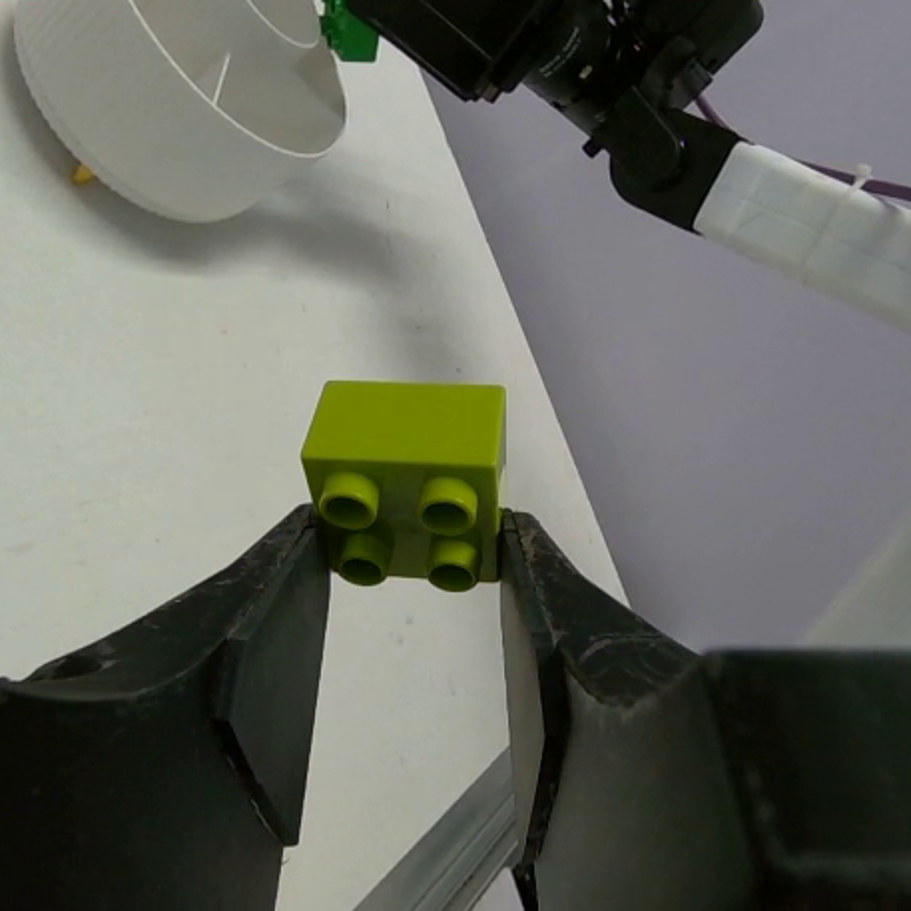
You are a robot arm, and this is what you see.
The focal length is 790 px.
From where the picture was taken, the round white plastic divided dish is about 13.1 in away.
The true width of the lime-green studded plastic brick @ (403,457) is 1.2 in.
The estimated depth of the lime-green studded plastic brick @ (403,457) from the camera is 4.9 in.
